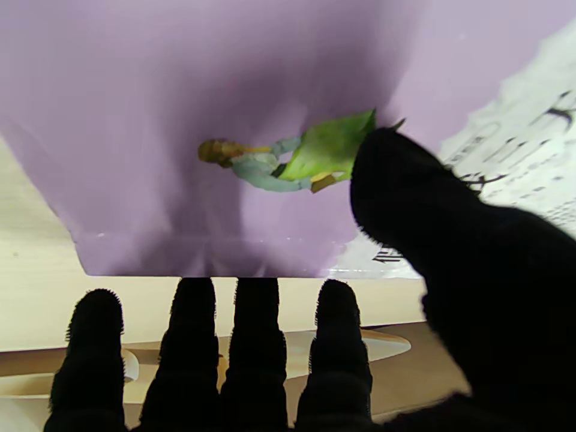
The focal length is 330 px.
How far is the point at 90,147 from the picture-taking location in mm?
101

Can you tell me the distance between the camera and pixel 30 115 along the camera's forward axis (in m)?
0.088

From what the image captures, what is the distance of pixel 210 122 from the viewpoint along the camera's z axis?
0.098 metres

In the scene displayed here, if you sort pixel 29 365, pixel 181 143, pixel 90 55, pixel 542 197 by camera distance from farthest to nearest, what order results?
pixel 29 365, pixel 542 197, pixel 181 143, pixel 90 55

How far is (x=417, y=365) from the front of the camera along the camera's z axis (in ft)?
1.509

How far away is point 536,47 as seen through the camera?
0.091 m

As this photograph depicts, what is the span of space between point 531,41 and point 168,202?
121mm

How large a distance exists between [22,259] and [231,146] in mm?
136

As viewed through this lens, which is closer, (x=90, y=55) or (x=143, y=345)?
(x=90, y=55)

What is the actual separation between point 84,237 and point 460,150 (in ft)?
0.514

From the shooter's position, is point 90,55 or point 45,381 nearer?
point 90,55

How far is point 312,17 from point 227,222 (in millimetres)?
83

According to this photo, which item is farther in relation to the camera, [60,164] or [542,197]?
[542,197]

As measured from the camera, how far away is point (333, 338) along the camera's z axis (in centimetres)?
12.6

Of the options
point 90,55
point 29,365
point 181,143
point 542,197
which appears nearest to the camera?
point 90,55

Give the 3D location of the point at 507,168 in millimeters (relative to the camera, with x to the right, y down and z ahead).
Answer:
(89, -20, 139)

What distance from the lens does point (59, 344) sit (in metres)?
0.327

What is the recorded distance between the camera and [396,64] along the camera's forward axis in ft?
0.290

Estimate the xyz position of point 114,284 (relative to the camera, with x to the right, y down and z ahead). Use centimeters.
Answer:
(-10.9, 4.3, 20.0)

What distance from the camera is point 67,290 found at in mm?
200

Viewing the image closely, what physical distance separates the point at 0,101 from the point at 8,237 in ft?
0.283

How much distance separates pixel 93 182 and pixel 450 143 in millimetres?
130

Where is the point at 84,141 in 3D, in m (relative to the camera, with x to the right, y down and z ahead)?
(-0.064, -0.024, 0.099)
